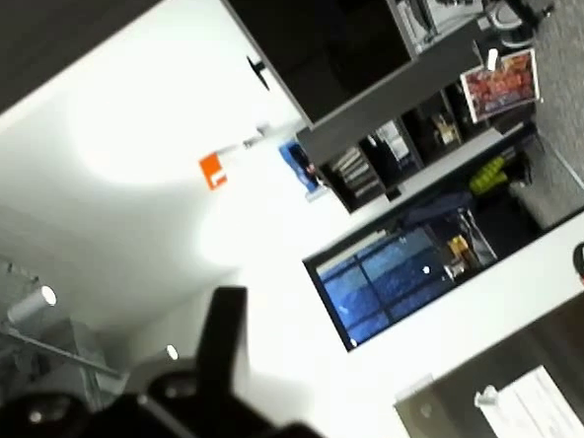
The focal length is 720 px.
Q1. What's the camera depth reading for the spot at pixel (221, 308)? Tell me briefly.
A1. Close to 14 cm.

Q2. How far from the camera would you say the spot at pixel (141, 185) is? Tell me briefly.
A2. Depth: 442 cm.

Q3. Checking: how far is the spot at pixel (119, 204) from my camera right now? Tell me briefly.
A3. Roughly 445 cm from the viewpoint.

